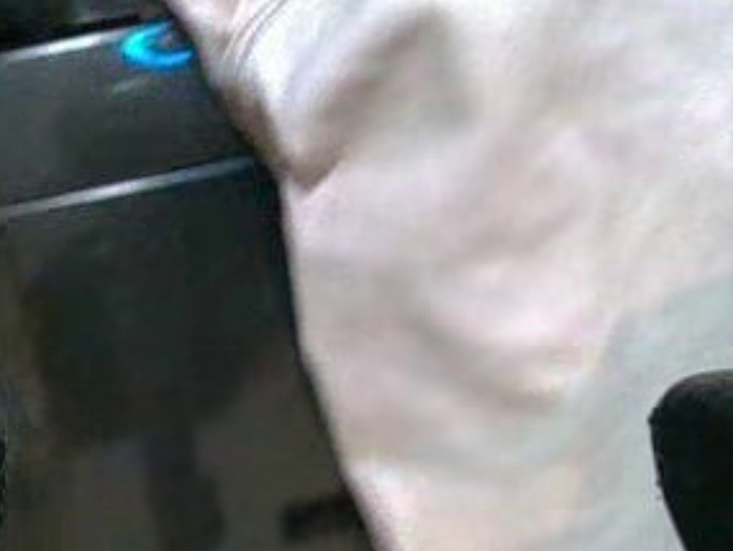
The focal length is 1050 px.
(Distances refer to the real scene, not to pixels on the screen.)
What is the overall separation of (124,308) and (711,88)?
206 mm

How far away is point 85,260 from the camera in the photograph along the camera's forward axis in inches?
14.33

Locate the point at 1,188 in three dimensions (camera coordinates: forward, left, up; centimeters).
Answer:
(35.1, 12.5, 3.0)

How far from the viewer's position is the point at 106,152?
354 mm

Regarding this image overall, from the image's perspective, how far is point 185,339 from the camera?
381mm

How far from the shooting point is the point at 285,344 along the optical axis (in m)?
0.39

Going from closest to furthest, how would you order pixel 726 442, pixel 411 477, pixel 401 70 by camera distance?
pixel 726 442 < pixel 401 70 < pixel 411 477

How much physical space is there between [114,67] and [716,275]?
8.05 inches

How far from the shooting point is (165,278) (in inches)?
14.64

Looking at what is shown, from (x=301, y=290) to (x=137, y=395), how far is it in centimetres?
8.8

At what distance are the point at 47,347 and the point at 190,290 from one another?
0.06 meters

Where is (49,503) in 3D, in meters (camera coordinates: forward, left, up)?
(0.394, 0.122, -0.088)

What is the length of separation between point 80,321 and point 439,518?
0.14 meters

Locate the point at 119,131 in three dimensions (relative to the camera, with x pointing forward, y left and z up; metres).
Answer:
(0.353, 0.084, 0.049)

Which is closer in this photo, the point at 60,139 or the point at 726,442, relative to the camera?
the point at 726,442

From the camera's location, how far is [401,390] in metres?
0.35

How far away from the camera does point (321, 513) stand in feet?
1.38

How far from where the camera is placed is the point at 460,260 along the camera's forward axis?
1.057 ft

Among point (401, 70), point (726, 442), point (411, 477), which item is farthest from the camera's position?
point (411, 477)

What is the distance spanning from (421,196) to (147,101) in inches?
4.10

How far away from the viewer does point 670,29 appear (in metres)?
0.31

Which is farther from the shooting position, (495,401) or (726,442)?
(495,401)

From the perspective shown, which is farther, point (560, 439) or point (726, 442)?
point (560, 439)
